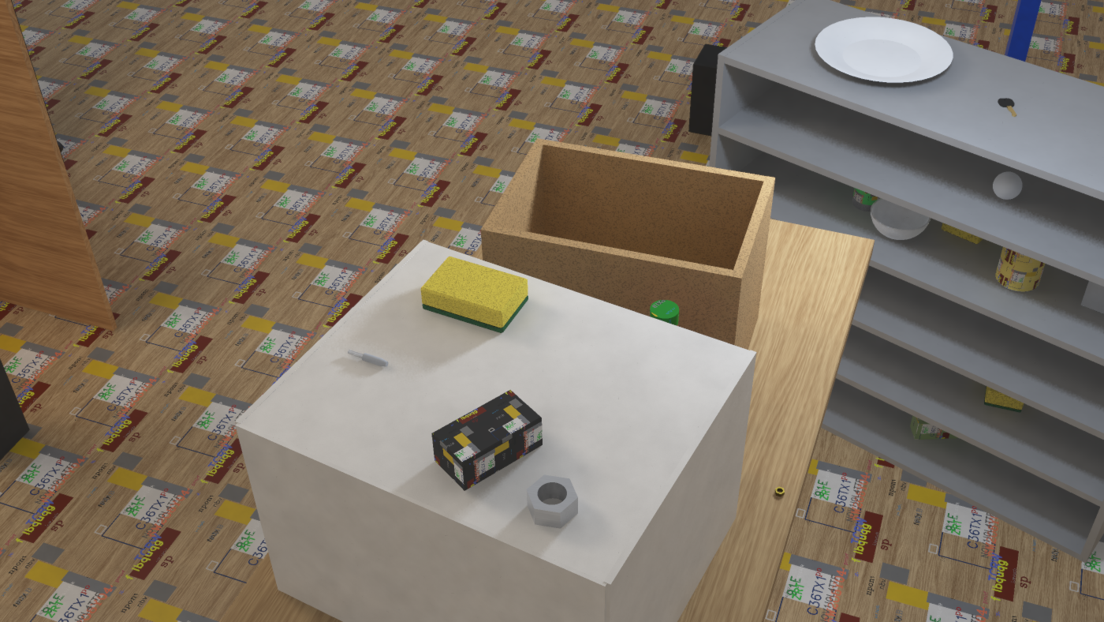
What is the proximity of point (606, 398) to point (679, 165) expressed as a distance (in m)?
0.439

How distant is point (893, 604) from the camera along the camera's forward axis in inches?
86.58

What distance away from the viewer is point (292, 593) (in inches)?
50.13

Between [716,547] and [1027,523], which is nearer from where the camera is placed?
[716,547]

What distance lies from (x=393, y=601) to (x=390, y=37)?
9.601 ft

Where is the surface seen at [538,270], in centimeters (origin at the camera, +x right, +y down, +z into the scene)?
(-1.6, -4.6, 140.5)

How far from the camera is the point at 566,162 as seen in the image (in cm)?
153.3

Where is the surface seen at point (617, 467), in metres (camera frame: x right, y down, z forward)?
(0.058, 0.138, 1.080)

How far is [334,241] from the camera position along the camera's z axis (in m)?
3.043

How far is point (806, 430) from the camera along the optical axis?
1.450 metres

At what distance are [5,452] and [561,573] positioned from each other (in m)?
1.875

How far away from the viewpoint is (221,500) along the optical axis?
2409 millimetres

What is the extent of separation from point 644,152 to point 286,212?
96.5 cm

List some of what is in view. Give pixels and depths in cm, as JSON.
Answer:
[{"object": "plug", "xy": [370, 358], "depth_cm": 118.3}, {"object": "nut", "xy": [550, 511], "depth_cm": 101.8}]

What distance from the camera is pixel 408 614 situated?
46.26 inches

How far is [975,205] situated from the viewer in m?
2.091

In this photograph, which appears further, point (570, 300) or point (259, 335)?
point (259, 335)

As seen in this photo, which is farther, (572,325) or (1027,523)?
(1027,523)
